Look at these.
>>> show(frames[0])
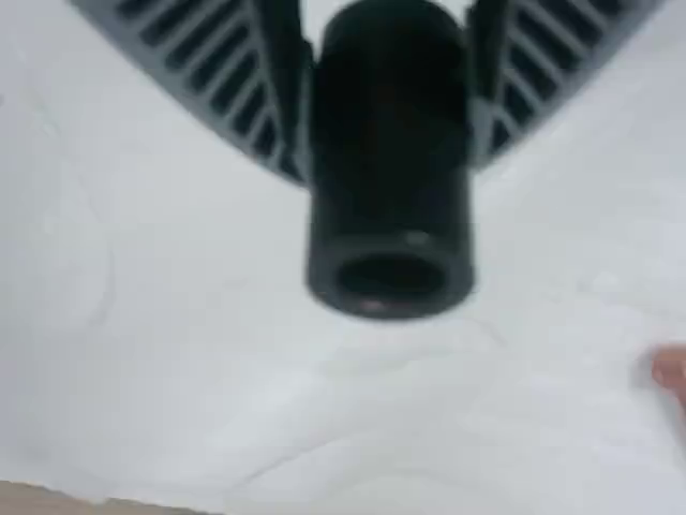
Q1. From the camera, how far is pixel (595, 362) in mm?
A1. 299 millimeters.

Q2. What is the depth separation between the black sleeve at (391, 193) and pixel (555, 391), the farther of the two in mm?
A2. 193 millimeters.

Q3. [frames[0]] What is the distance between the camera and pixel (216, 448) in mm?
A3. 344 millimeters.

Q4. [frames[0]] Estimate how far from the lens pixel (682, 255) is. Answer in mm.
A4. 296 millimeters.

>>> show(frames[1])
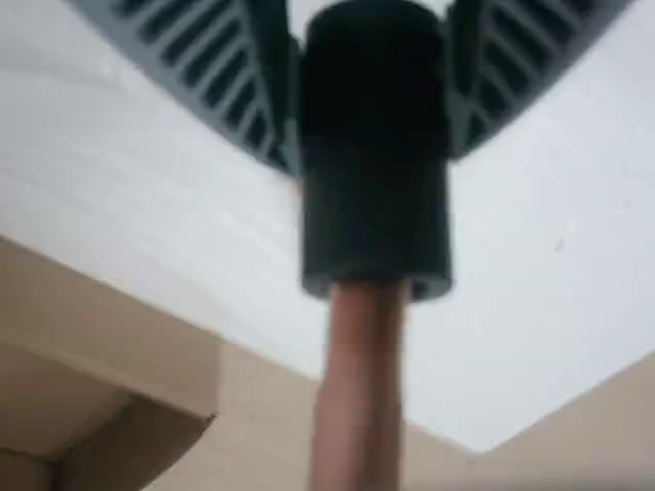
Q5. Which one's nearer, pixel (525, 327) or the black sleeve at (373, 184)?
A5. The black sleeve at (373, 184).

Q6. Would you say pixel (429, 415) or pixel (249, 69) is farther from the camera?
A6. Pixel (429, 415).

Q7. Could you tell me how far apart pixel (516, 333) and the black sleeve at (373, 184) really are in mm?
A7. 249 millimeters.

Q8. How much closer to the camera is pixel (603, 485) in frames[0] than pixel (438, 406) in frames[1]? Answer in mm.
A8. 42 millimeters.

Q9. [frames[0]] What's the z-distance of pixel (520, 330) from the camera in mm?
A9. 317 millimeters.

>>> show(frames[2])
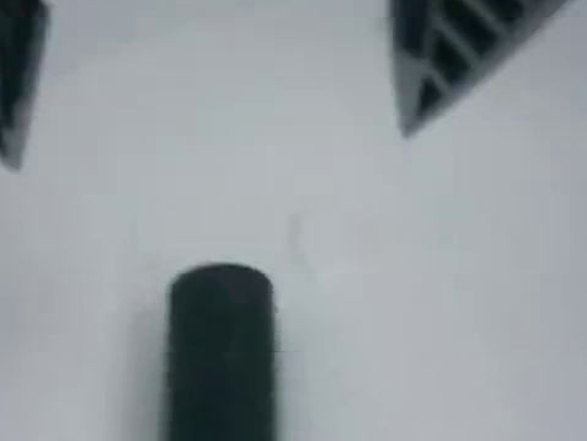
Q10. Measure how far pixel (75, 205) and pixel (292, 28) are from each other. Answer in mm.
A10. 104 millimeters.

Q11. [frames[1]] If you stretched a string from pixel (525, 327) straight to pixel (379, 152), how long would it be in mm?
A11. 252 millimeters.

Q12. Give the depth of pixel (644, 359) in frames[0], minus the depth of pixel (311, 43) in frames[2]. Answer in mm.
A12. 111 millimeters.

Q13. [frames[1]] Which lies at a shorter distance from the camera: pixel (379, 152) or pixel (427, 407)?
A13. Pixel (379, 152).

